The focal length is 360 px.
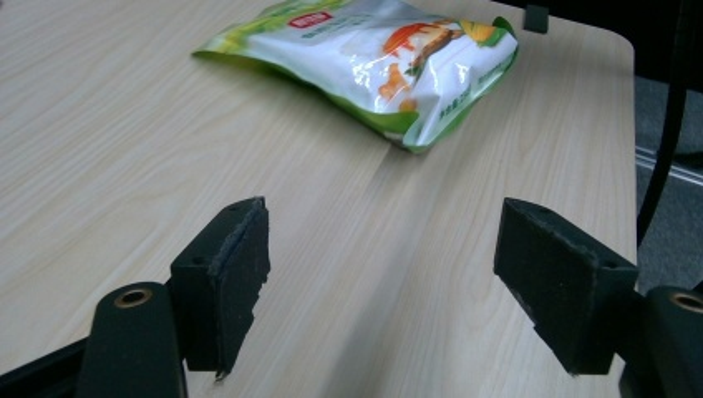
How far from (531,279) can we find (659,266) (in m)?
1.100

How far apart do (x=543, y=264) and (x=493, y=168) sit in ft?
0.473

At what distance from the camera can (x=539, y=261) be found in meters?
0.084

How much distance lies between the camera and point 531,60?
287mm

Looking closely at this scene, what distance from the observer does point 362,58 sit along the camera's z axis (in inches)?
8.26

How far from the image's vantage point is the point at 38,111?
0.750 ft

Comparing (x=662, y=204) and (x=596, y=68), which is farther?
(x=662, y=204)

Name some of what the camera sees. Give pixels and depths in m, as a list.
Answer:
- bag [373,57]: 0.208 m

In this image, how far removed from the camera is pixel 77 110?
232 mm

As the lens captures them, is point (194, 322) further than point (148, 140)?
No

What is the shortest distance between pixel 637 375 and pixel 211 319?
78 millimetres

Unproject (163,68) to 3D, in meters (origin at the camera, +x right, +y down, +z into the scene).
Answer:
(-0.137, -0.095, 0.260)

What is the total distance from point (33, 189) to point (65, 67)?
11.4 cm

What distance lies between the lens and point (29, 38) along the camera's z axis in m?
0.273

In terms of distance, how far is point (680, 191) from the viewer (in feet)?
3.407

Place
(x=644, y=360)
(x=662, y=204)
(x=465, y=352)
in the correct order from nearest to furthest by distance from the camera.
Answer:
(x=644, y=360)
(x=465, y=352)
(x=662, y=204)

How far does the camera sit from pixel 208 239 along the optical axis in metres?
0.075

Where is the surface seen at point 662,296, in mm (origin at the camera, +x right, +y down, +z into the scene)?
(57, 18, 65)
